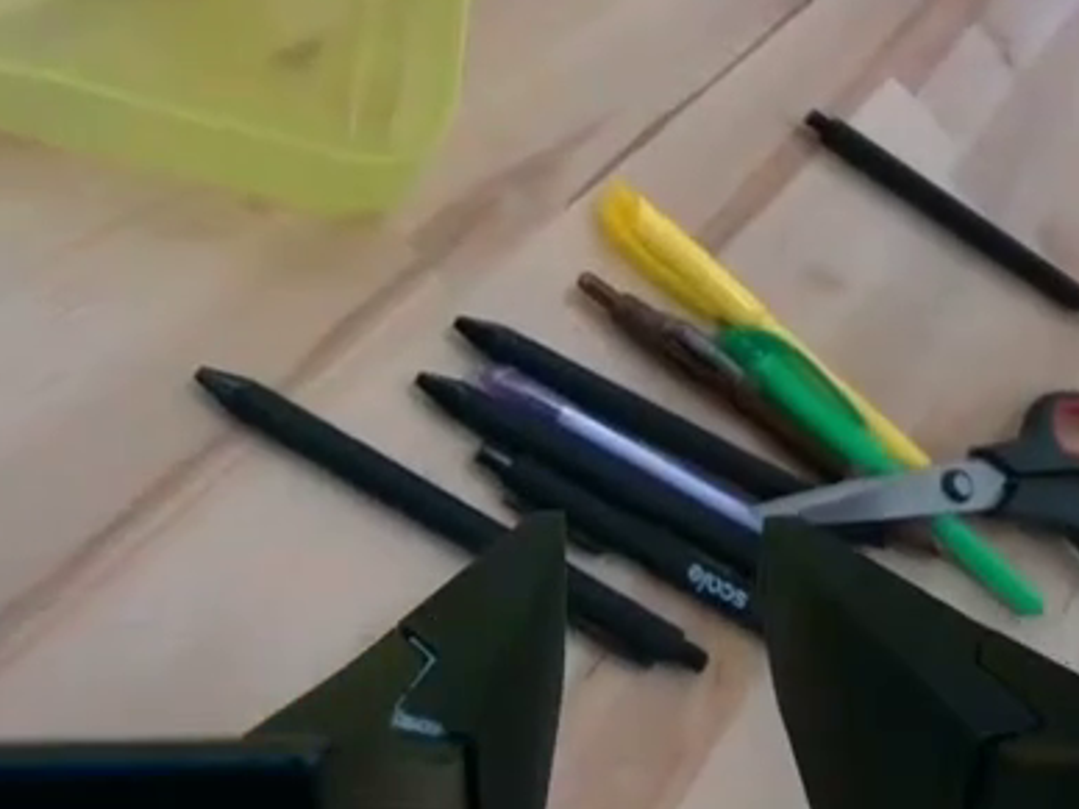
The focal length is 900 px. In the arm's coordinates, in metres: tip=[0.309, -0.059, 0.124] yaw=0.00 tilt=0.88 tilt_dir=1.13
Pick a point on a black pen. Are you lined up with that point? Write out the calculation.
Black pen: pixel (610, 618)
Spot straight below the gripper: (386, 673)
Offset right in the image ~ 0.054 m
Offset up in the image ~ 0.016 m
Image right, in the arm's axes = (cos(yaw), sin(yaw)) = (cos(0.00), sin(0.00)) = (1.000, 0.000)
Image up, in the arm's axes = (-sin(yaw), cos(yaw)) = (0.000, 1.000)
Move = offset right * image right + offset up * image up = 0.054 * (1.000, 0.000) + 0.016 * (0.000, 1.000) = (0.054, 0.016) m
Goal = tip + move = (0.309, -0.059) + (0.054, 0.016) = (0.363, -0.043) m
Length of the move = sqrt(0.054**2 + 0.016**2) = 0.056 m
Lined up (within 0.02 m)? 0.056 >= 0.02, so no
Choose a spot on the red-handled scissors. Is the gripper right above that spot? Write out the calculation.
Red-handled scissors: pixel (1072, 487)
Spot straight below the gripper: (386, 673)
Offset right in the image ~ 0.220 m
Offset up in the image ~ 0.069 m
Image right, in the arm's axes = (cos(yaw), sin(yaw)) = (cos(0.00), sin(0.00)) = (1.000, 0.000)
Image up, in the arm's axes = (-sin(yaw), cos(yaw)) = (0.000, 1.000)
Move = offset right * image right + offset up * image up = 0.220 * (1.000, 0.000) + 0.069 * (0.000, 1.000) = (0.220, 0.069) m
Goal = tip + move = (0.309, -0.059) + (0.220, 0.069) = (0.529, 0.010) m
Length of the move = sqrt(0.220**2 + 0.069**2) = 0.231 m
Lined up (within 0.02 m)? 0.231 >= 0.02, so no
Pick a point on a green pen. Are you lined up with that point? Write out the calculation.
Green pen: pixel (771, 360)
Spot straight below the gripper: (386, 673)
Offset right in the image ~ 0.106 m
Offset up in the image ~ 0.097 m
Image right, in the arm's axes = (cos(yaw), sin(yaw)) = (cos(0.00), sin(0.00)) = (1.000, 0.000)
Image up, in the arm's axes = (-sin(yaw), cos(yaw)) = (0.000, 1.000)
Move = offset right * image right + offset up * image up = 0.106 * (1.000, 0.000) + 0.097 * (0.000, 1.000) = (0.106, 0.097) m
Goal = tip + move = (0.309, -0.059) + (0.106, 0.097) = (0.415, 0.038) m
Length of the move = sqrt(0.106**2 + 0.097**2) = 0.144 m
Lined up (within 0.02 m)? 0.144 >= 0.02, so no
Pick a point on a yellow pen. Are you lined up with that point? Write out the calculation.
Yellow pen: pixel (652, 243)
Spot straight below the gripper: (386, 673)
Offset right in the image ~ 0.067 m
Offset up in the image ~ 0.130 m
Image right, in the arm's axes = (cos(yaw), sin(yaw)) = (cos(0.00), sin(0.00)) = (1.000, 0.000)
Image up, in the arm's axes = (-sin(yaw), cos(yaw)) = (0.000, 1.000)
Move = offset right * image right + offset up * image up = 0.067 * (1.000, 0.000) + 0.130 * (0.000, 1.000) = (0.067, 0.130) m
Goal = tip + move = (0.309, -0.059) + (0.067, 0.130) = (0.376, 0.071) m
Length of the move = sqrt(0.067**2 + 0.130**2) = 0.146 m
Lined up (within 0.02 m)? 0.146 >= 0.02, so no
